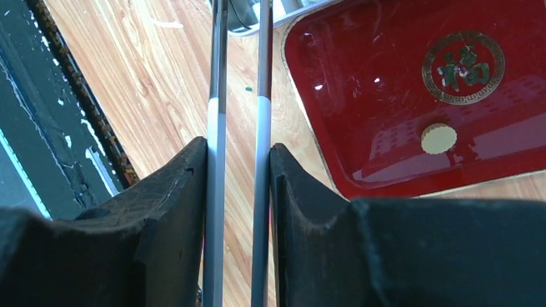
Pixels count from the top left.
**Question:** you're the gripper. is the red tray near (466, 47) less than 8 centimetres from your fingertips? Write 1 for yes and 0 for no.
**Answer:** 0

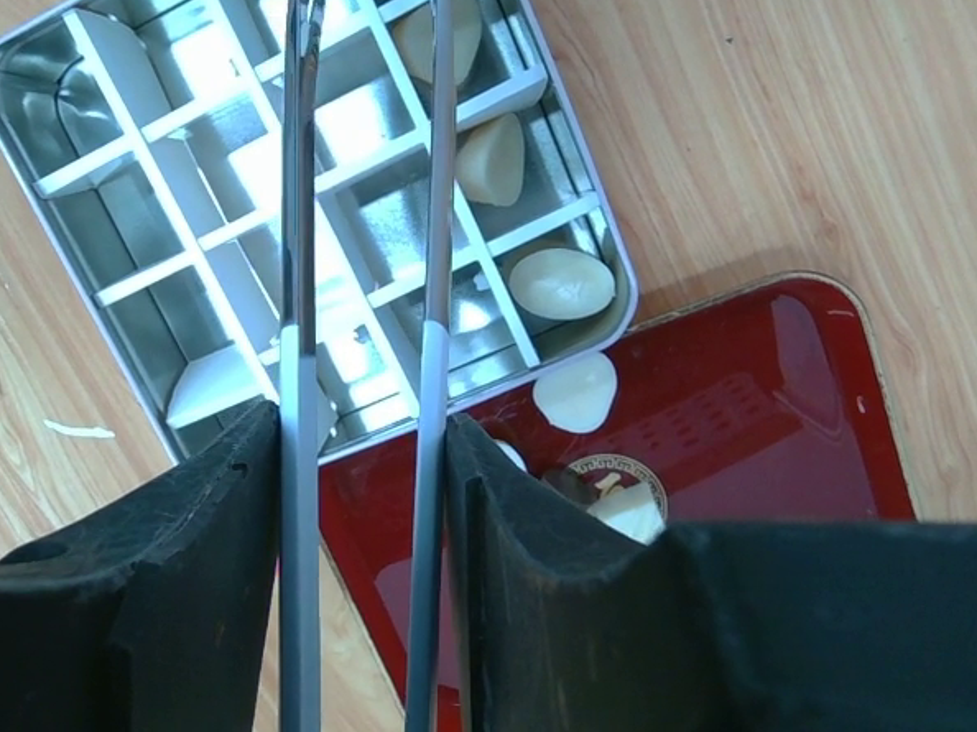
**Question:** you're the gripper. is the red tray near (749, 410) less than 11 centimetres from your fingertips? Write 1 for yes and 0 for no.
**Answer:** 0

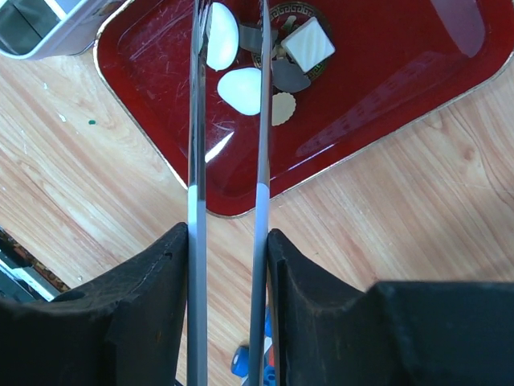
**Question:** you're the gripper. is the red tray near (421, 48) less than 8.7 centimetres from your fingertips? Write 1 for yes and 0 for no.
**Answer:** 0

